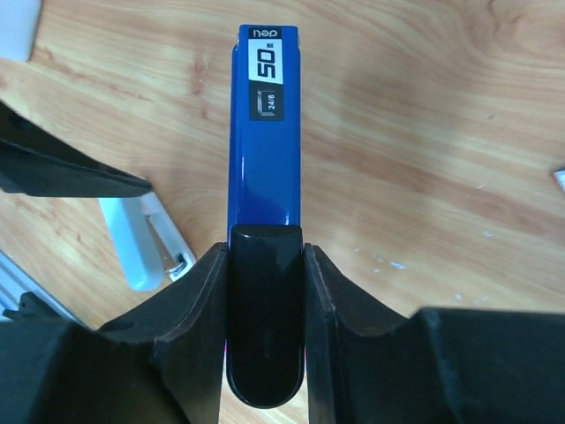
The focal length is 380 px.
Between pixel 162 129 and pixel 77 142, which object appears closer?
pixel 162 129

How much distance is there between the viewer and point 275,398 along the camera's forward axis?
0.128 meters

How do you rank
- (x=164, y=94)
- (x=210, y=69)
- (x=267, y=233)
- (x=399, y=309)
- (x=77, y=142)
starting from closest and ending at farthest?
(x=267, y=233) → (x=399, y=309) → (x=210, y=69) → (x=164, y=94) → (x=77, y=142)

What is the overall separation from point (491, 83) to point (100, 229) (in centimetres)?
35.4

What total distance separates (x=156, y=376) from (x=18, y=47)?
0.478 metres

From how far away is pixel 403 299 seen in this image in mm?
243

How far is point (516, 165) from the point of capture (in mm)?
209

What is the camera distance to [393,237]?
24.3 cm

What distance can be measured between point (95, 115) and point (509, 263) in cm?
36.8

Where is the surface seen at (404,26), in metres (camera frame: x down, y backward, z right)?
(-0.112, -0.229, 0.073)

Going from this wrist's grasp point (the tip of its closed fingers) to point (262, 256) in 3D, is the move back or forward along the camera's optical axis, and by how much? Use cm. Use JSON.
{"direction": "back", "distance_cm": 1.9}

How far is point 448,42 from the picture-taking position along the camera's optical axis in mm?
219

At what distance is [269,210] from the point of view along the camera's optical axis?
0.444 ft

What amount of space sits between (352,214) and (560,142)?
0.382ft

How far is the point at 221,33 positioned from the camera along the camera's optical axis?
29.0cm

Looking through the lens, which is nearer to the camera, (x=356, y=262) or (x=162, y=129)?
(x=356, y=262)

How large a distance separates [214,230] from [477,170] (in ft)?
0.630

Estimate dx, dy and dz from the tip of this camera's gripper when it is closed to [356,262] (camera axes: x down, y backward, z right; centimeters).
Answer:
(1.7, -10.6, 6.2)

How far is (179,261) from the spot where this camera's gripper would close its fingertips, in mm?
183

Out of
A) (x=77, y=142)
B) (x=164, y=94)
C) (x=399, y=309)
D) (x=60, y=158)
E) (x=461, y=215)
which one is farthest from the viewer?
(x=77, y=142)

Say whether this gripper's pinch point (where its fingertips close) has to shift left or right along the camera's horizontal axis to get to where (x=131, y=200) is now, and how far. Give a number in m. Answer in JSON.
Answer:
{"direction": "left", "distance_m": 0.111}

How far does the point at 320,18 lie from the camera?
0.830 feet

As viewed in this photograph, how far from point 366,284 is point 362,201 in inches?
2.16

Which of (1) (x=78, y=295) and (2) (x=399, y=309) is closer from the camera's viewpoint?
(2) (x=399, y=309)

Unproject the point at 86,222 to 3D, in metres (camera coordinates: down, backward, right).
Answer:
(0.011, -0.387, -0.206)

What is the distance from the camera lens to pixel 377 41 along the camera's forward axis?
23.7cm

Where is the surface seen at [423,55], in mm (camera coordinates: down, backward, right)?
(-92, -226, 83)
